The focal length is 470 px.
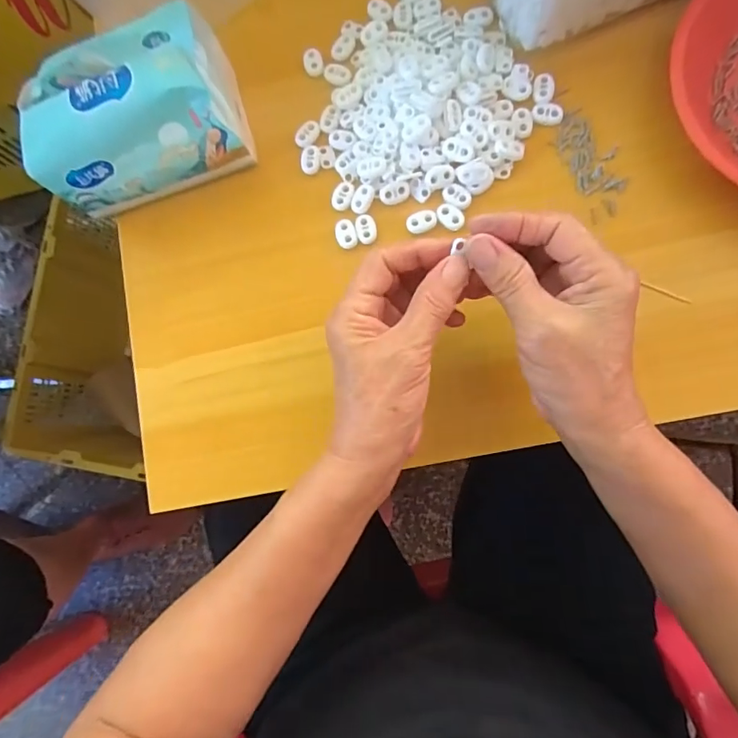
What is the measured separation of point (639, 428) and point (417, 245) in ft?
0.498

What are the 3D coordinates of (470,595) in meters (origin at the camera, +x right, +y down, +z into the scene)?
(0.089, 0.198, 0.412)

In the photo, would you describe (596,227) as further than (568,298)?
Yes

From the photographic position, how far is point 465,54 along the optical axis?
348 mm

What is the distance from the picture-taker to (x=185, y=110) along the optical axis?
318 millimetres

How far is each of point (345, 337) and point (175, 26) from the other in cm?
24.3

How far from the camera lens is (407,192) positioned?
1.158 feet

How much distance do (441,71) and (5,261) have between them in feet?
3.292

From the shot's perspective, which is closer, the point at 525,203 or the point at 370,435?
the point at 370,435

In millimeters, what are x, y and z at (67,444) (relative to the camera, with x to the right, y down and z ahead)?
(-491, 123, 767)

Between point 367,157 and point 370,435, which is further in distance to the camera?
point 367,157

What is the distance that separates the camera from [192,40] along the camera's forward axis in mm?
315

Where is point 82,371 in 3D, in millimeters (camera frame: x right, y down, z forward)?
(-487, 3, 798)

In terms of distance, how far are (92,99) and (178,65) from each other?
6.0cm

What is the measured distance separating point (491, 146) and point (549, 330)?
0.179m

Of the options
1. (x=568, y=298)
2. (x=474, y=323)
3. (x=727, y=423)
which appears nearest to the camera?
(x=568, y=298)

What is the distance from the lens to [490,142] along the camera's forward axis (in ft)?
1.120

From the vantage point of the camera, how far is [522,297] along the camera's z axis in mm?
245

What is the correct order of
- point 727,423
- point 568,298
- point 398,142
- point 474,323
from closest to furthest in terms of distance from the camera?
point 568,298, point 474,323, point 398,142, point 727,423

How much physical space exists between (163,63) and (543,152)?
267 mm

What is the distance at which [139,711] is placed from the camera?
0.838ft

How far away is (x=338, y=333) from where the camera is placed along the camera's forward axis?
26.3 centimetres

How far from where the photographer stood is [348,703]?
308mm
